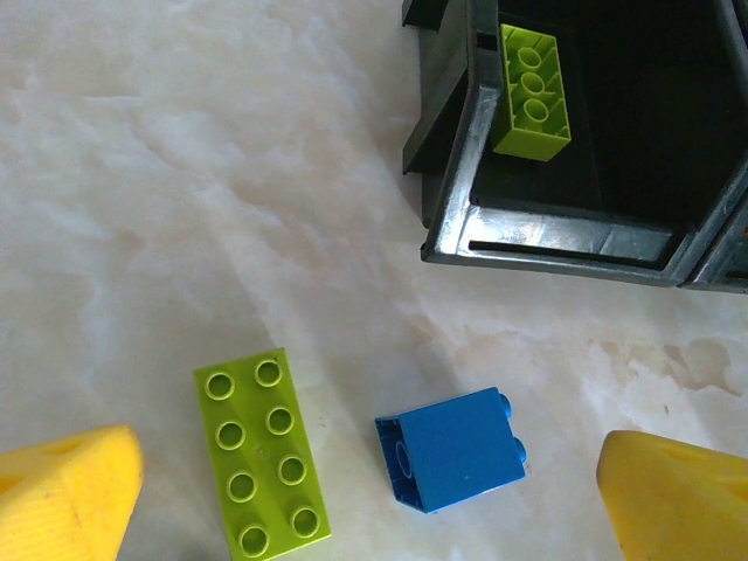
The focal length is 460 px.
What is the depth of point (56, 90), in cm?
19.0
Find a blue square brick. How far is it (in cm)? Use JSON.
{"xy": [450, 450], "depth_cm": 15.2}
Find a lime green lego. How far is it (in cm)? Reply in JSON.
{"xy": [261, 455], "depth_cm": 14.7}
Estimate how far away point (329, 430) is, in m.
0.175
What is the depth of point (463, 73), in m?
0.151
